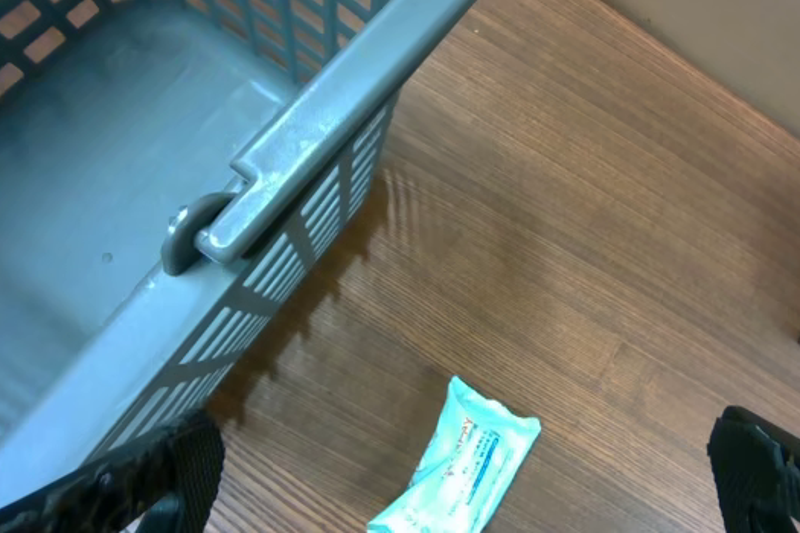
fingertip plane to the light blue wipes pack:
19.0cm.
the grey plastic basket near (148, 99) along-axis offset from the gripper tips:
30.3cm.
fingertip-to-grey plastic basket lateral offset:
23.4cm left.
